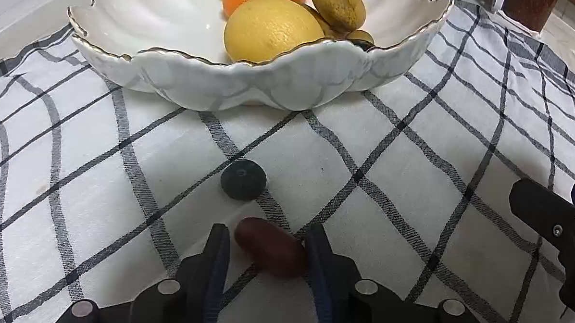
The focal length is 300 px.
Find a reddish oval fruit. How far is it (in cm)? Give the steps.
Location: (274, 250)
Endpoints: (259, 266), (282, 229)
Size in pixels = sqrt((282 - 259)**2 + (266 - 229)**2) = 44 px
True size ~ 1.8 cm
Depth = focal length * true size / size in pixels = 300 * 1.8 / 44 = 12.3 cm
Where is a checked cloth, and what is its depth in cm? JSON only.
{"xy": [66, 187], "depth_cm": 14.9}
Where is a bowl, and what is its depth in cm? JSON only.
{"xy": [151, 29], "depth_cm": 23.4}
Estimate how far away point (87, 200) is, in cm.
14.3
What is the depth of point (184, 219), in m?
0.138
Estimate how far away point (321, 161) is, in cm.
15.9
